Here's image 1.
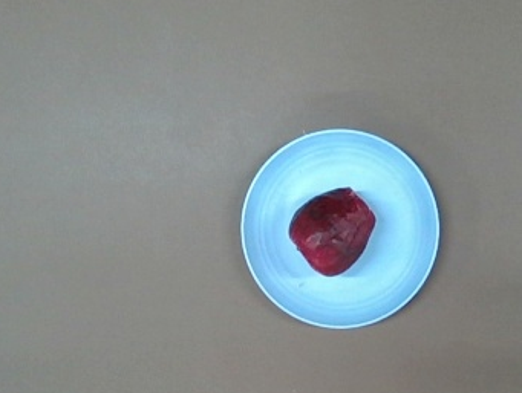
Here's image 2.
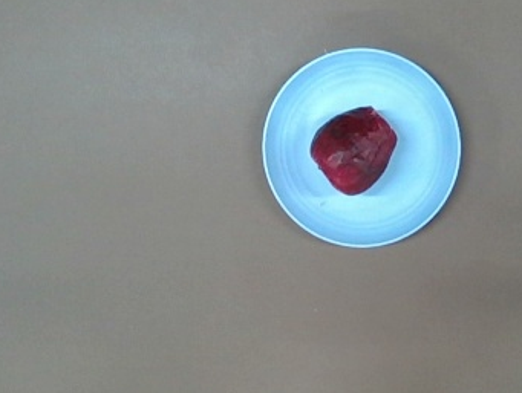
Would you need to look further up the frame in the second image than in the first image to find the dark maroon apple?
yes
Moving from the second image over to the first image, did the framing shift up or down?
up
